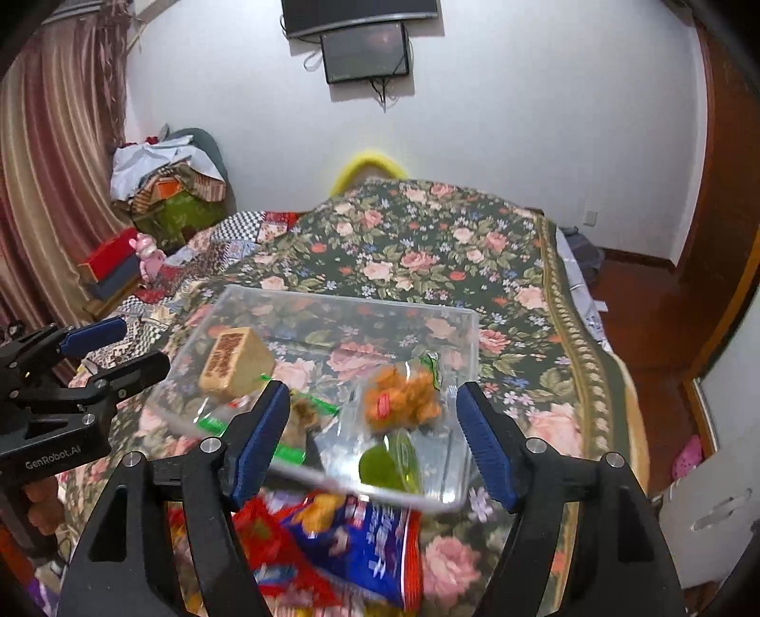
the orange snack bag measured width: 61 mm
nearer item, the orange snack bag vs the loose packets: the loose packets
